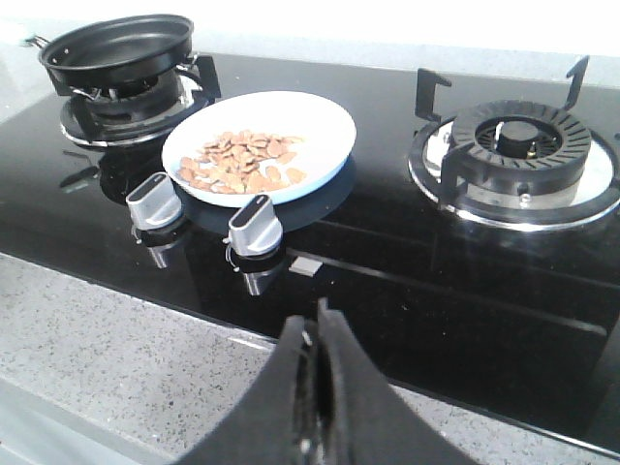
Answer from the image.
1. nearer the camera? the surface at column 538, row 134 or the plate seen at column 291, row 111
The surface at column 538, row 134
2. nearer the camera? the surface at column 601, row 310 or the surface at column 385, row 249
The surface at column 601, row 310
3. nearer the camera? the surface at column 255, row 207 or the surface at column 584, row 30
The surface at column 255, row 207
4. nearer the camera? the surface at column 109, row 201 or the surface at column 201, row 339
The surface at column 201, row 339
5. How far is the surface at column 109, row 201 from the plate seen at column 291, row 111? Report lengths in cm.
20.7 cm
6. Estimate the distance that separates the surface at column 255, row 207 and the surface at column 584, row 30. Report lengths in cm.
49.4 cm
